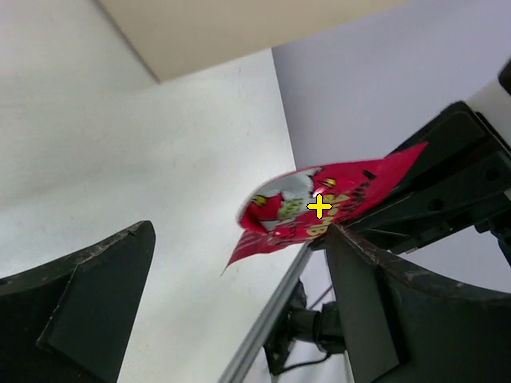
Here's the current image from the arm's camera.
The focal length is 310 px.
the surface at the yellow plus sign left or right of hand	Right.
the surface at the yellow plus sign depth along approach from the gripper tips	0.015 m.
